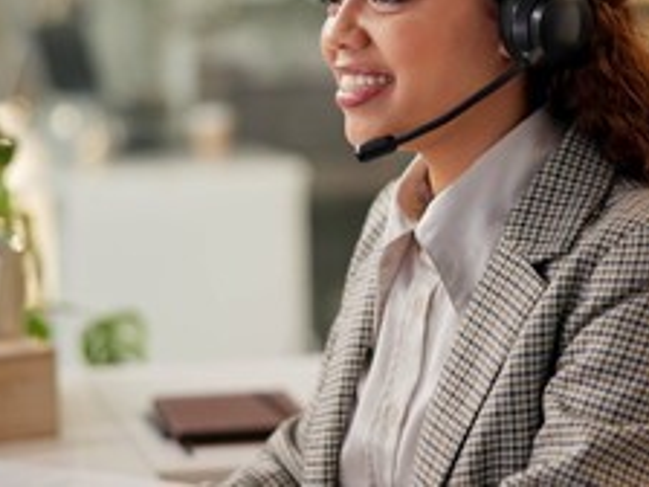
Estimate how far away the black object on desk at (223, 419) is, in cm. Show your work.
Edge pixels: (149, 419), (298, 410)
True size ≈ 14.7 cm
Apparent size = sqrt((298 - 149)^2 + (419 - 410)^2) = 149 px
Focal length ≈ 1700 px
Depth = focal length * true size / apparent size = 1700 * 14.7 / 149 = 167.7 cm
